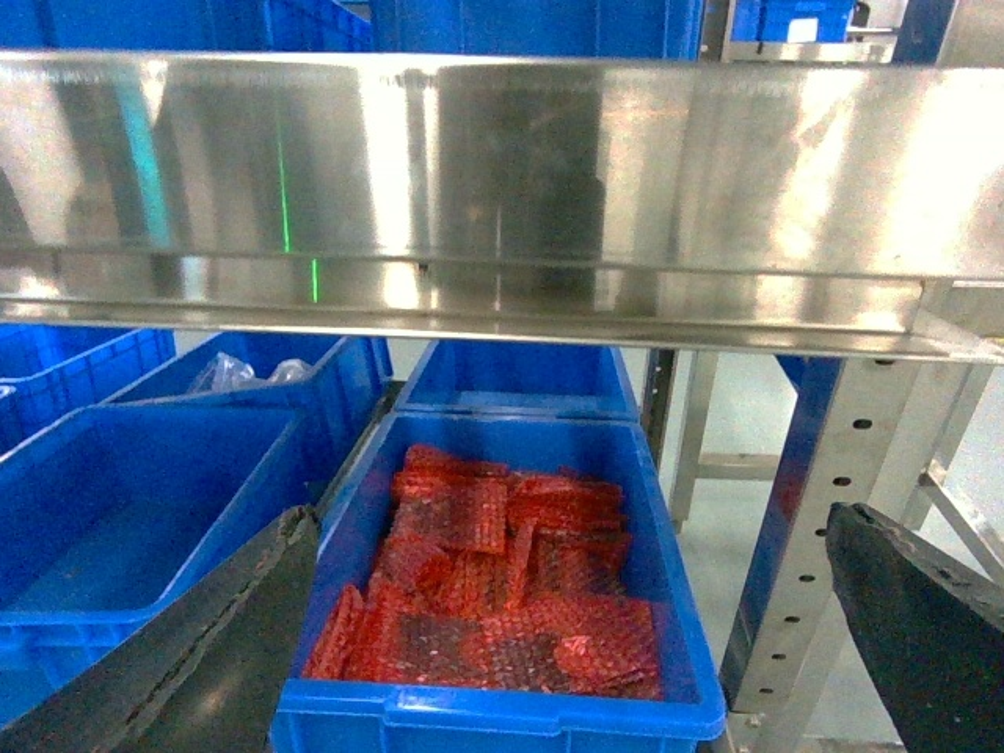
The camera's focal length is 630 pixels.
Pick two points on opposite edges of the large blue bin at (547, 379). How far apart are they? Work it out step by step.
True span ≈ 33.9 cm
Edge pixels: (412, 374), (629, 383)
Apparent span = √((629 − 412)² + (383 − 374)²) = 217 px
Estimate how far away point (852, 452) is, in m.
0.43
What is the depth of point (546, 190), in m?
0.22
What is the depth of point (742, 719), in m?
0.59
